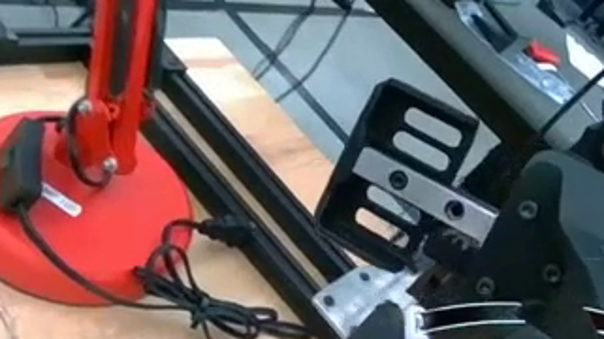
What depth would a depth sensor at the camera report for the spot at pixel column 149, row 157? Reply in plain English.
45.8 cm from the camera.
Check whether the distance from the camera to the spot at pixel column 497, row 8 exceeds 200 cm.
no
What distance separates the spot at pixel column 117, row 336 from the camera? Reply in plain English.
About 36.9 cm.
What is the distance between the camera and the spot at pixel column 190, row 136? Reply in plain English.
52.7 cm, roughly.
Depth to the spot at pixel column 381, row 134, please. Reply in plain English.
Approximately 21.2 cm.
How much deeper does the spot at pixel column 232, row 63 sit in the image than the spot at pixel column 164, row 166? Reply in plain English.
Around 19.3 cm, I think.
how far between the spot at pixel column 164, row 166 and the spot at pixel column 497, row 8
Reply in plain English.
My estimate is 57.5 cm.
